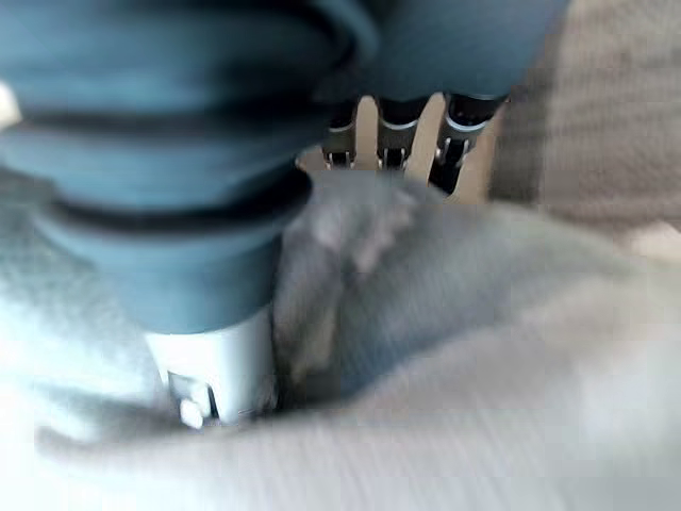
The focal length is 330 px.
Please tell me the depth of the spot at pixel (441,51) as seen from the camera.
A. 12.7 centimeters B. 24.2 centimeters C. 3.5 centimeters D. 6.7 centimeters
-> D. 6.7 centimeters
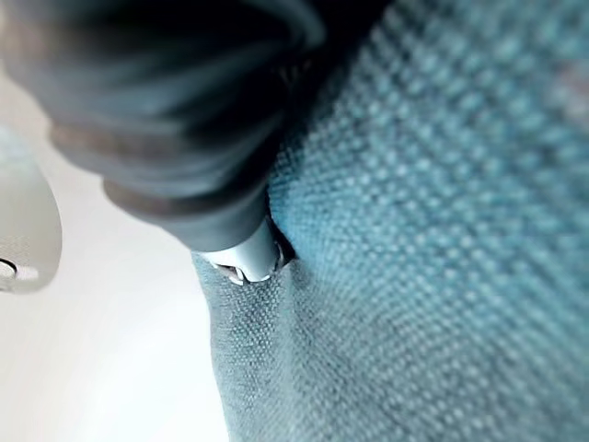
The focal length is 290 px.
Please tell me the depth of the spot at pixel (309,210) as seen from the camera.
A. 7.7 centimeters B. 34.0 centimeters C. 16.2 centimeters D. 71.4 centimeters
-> A. 7.7 centimeters
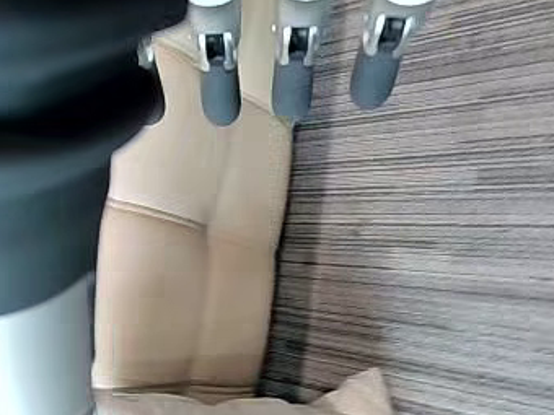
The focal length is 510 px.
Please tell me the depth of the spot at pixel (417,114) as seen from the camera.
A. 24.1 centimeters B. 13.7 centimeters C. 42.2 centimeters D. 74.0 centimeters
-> D. 74.0 centimeters
